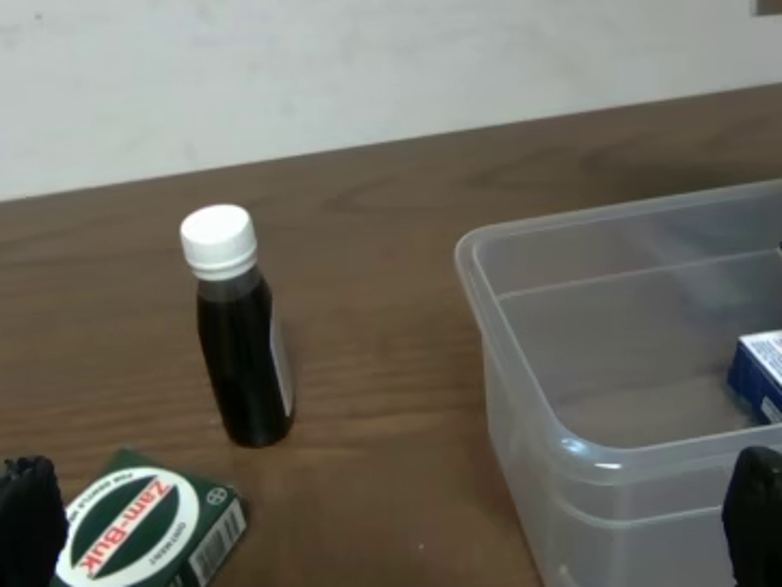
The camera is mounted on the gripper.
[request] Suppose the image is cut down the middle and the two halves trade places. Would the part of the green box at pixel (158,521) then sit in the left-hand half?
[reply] no
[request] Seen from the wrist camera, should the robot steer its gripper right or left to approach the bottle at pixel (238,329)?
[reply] left
